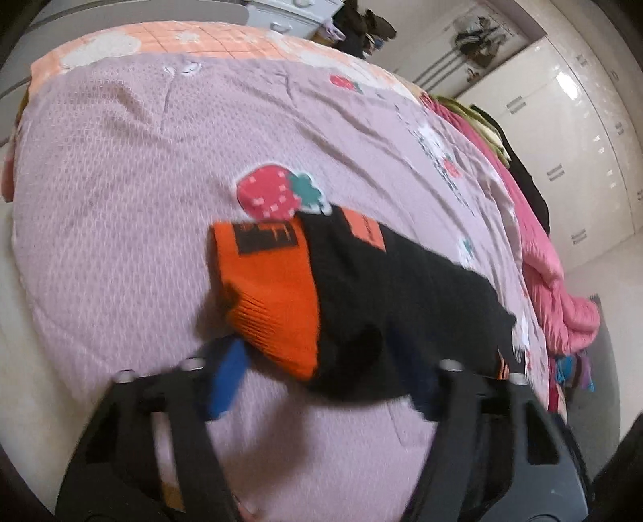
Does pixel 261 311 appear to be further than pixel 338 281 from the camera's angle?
No

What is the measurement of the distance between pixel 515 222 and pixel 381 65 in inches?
115.57

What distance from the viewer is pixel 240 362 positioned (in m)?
0.09

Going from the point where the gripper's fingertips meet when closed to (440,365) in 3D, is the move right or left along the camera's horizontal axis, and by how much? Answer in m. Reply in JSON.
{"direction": "right", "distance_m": 0.043}

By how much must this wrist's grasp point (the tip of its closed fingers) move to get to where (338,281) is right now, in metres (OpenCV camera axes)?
(0.009, -0.021, 0.001)

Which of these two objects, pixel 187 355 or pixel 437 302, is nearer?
pixel 187 355

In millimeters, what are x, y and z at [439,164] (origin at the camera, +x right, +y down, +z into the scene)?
(225, -174, 411)

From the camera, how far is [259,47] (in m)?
0.23

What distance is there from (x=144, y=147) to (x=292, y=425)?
0.543ft

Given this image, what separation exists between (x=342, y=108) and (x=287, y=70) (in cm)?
8.1

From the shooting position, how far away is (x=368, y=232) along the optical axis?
16.9 cm

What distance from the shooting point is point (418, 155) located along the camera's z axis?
0.34 metres

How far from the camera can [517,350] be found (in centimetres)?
37.1

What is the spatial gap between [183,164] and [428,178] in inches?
12.30

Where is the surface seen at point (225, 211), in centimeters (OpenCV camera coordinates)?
(-5.2, -2.4, 12.6)

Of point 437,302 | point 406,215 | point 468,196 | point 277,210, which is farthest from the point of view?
point 468,196

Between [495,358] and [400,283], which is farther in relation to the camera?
[495,358]

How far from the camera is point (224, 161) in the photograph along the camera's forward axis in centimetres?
13.5

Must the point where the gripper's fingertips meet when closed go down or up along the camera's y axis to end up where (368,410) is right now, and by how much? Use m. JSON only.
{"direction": "down", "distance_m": 0.059}

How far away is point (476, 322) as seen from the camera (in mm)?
225

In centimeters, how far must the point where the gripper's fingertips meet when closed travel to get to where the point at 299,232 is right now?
4.9

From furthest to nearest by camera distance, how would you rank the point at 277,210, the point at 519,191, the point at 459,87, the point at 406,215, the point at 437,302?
the point at 459,87
the point at 519,191
the point at 406,215
the point at 437,302
the point at 277,210

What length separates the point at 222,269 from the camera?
0.358 feet

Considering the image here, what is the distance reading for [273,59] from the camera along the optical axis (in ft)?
0.76

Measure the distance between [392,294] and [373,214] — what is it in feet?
0.26

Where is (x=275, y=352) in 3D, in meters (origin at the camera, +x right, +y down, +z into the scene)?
(-0.020, 0.042, 0.102)

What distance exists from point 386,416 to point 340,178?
0.18 meters
